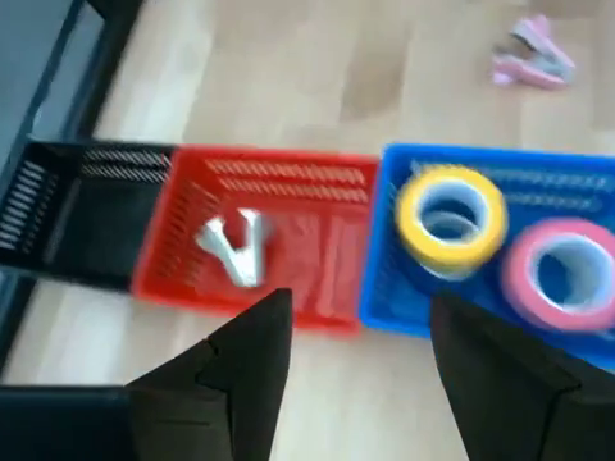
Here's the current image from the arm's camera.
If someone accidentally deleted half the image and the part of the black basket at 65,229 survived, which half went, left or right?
right
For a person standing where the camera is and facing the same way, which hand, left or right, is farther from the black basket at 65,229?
right
